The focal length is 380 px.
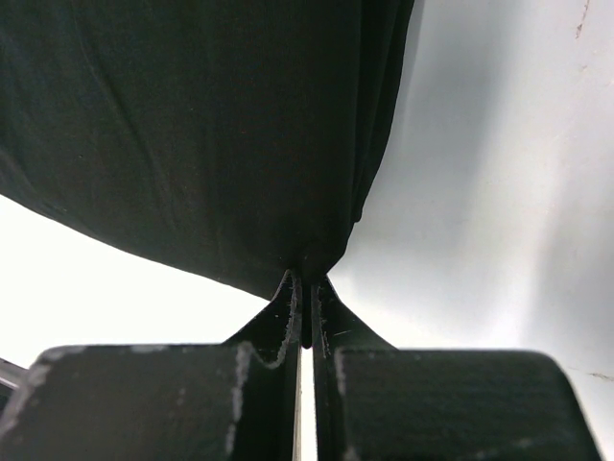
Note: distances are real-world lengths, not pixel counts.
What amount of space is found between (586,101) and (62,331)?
396 mm

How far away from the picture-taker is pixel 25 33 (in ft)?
0.566

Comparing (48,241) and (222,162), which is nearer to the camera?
(222,162)

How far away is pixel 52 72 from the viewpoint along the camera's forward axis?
0.578ft

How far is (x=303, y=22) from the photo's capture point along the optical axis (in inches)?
4.62

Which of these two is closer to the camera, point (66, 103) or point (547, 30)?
point (547, 30)

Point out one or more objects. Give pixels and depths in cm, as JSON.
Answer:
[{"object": "fabric", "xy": [193, 126], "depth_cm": 15.6}]

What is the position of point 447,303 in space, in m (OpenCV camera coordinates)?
(0.056, 0.029, 0.154)

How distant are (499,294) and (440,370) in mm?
127

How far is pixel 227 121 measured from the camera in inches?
5.79

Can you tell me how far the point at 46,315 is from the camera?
33.2 centimetres

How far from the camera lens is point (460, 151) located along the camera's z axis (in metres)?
0.128

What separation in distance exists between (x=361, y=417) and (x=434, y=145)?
0.117m

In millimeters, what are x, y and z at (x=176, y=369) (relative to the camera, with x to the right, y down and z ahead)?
(-12, 12, 33)

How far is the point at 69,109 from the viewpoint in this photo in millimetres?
182

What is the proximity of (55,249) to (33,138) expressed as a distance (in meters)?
0.107

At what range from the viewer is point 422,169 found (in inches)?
5.36

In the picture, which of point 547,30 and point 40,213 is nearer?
point 547,30
